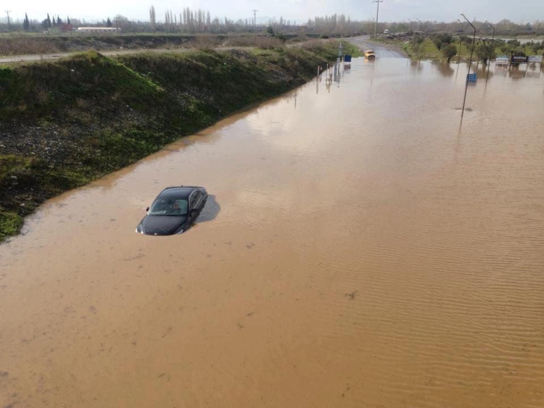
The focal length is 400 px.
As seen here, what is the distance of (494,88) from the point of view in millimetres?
46250

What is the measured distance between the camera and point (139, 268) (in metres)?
11.7

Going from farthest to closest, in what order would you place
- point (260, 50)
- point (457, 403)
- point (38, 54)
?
1. point (260, 50)
2. point (38, 54)
3. point (457, 403)

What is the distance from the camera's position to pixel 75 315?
388 inches

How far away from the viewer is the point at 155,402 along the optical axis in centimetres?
775

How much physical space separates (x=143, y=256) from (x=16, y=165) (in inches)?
346

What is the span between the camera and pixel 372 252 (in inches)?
498

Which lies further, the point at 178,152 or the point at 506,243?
the point at 178,152

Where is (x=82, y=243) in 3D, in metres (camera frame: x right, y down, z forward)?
(-6.19, 1.30, 12.91)

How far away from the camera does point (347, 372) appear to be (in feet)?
27.6

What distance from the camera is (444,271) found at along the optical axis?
1163 centimetres

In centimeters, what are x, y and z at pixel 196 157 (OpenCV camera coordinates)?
(-414, -253, 2164)

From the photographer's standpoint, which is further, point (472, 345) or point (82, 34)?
point (82, 34)

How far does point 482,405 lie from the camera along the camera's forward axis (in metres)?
7.60

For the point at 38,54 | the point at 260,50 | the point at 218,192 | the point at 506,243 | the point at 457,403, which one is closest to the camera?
the point at 457,403

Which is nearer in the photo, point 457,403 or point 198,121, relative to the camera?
point 457,403

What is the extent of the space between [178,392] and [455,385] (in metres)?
5.61

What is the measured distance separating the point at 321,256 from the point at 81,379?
23.7 ft

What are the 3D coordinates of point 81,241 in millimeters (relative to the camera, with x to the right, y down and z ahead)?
(-6267, 1242, 13039)

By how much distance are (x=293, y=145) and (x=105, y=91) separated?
12990mm

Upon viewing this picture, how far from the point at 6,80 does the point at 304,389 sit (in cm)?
2297

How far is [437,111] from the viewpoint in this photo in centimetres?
3388

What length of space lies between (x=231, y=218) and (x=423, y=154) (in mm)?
12987
